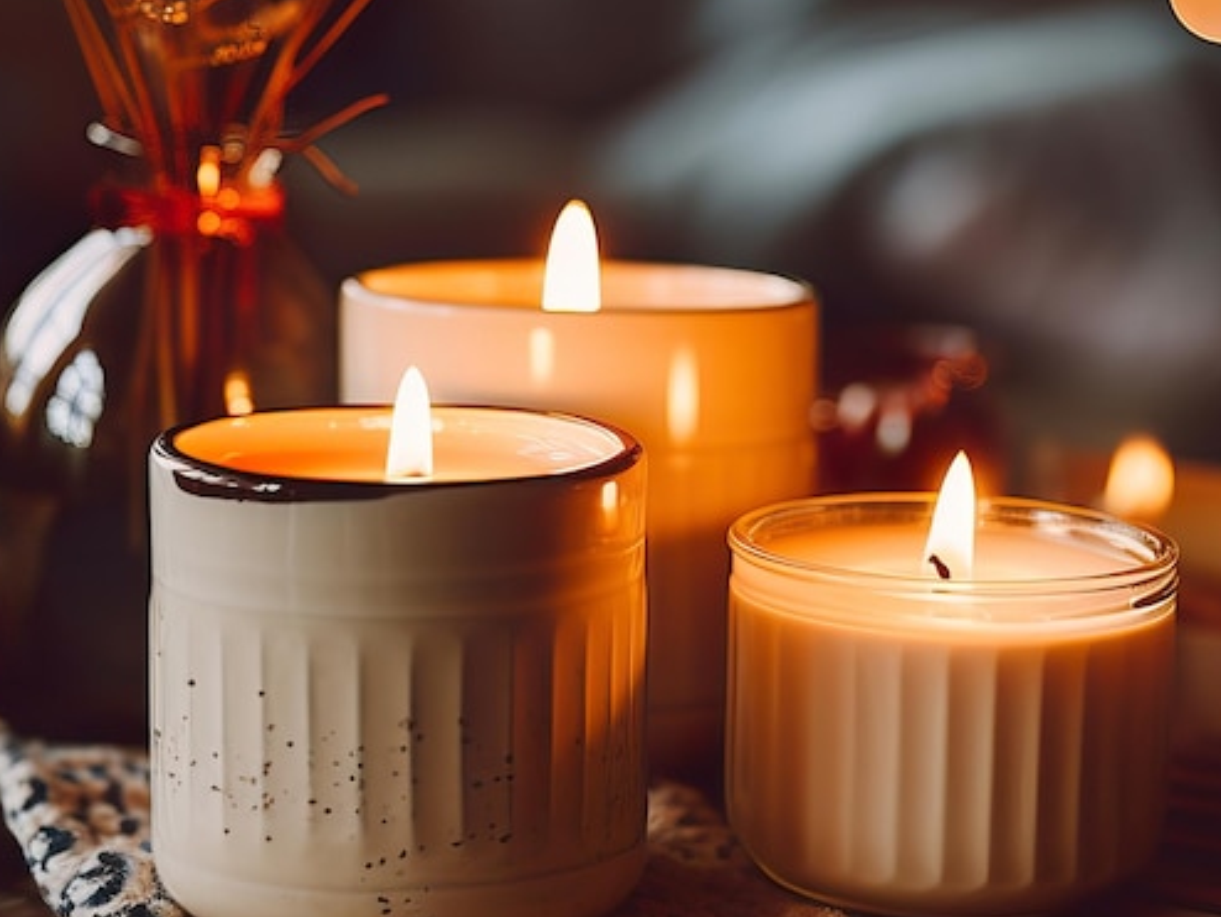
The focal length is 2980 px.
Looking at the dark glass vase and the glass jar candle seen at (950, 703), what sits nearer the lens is the glass jar candle.
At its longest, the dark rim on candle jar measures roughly 8.3 cm.
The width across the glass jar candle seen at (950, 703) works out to 7.9 cm.
